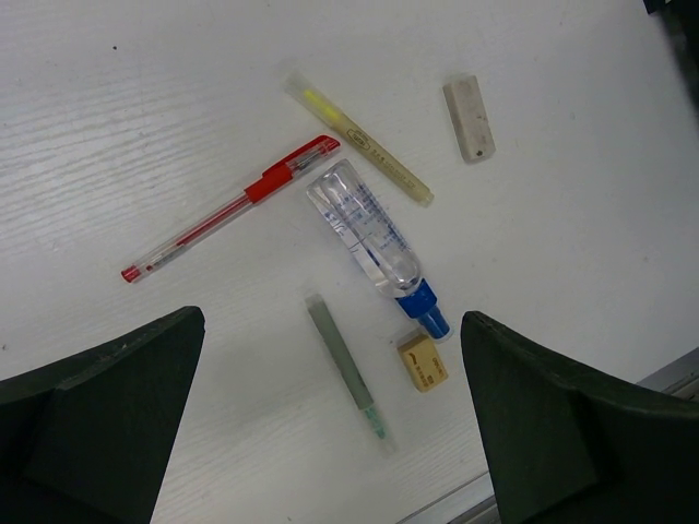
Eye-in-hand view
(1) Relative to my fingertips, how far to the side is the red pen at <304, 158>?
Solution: 2.0 cm left
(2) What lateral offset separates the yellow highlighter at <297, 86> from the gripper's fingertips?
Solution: 2.5 cm left
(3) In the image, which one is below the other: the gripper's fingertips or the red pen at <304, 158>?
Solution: the gripper's fingertips
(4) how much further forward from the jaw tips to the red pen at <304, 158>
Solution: 13.5 cm
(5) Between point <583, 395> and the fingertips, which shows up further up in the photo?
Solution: the fingertips
